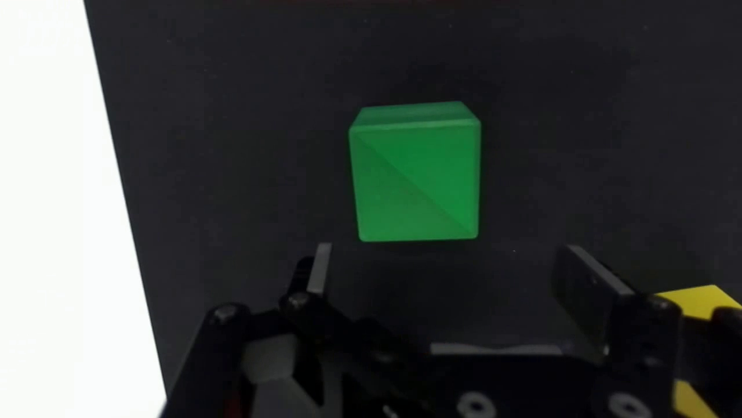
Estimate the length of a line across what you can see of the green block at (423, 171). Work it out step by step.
Real size ≈ 5.0 cm
Opposite edges: (352, 174), (480, 170)
Size in pixels = sqrt((480 - 352)^2 + (174 - 170)^2) = 128 px
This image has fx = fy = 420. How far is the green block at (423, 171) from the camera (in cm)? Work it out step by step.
Depth = focal length * real size / size in pixels = 420 * 5.0 / 128 = 16.4 cm
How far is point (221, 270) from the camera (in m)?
0.265
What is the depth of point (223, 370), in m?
0.091
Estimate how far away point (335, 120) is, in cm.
22.0
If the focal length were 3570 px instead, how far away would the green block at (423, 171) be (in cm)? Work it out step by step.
Depth = focal length * real size / size in pixels = 3570 * 5.0 / 128 = 139.5 cm
